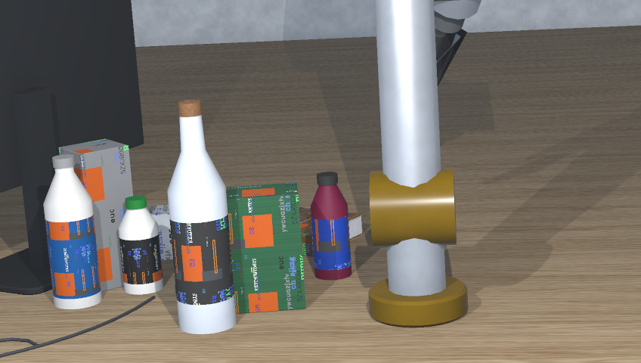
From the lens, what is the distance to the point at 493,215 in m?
2.49

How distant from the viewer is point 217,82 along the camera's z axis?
12.981 ft

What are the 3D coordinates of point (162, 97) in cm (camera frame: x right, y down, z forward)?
(-39.2, -20.7, 378.5)

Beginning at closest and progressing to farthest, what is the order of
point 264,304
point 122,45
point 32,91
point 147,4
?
1. point 264,304
2. point 32,91
3. point 122,45
4. point 147,4

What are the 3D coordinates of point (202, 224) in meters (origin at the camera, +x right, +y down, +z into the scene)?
(-0.152, 0.056, 1.963)

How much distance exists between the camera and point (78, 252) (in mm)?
2120

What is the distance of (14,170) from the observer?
7.444 feet

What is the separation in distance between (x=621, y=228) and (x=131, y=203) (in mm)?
762

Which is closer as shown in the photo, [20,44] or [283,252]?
[283,252]

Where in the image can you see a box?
(266, 247)

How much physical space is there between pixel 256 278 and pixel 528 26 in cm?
264.2

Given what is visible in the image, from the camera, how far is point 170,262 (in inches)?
91.95

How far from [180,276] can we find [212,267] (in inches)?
1.80

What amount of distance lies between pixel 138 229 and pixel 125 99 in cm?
38.0

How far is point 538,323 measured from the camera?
1.95m

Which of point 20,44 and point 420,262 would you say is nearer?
point 420,262

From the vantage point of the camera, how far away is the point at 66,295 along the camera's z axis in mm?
2132

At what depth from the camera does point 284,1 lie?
4.62 meters
